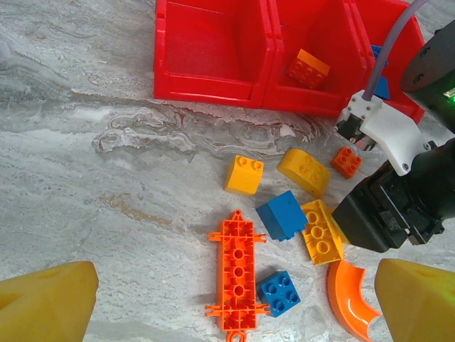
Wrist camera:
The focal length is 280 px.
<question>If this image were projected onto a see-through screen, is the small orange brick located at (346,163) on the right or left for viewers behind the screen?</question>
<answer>Left</answer>
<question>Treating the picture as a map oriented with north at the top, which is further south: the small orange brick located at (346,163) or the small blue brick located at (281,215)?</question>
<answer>The small blue brick</answer>
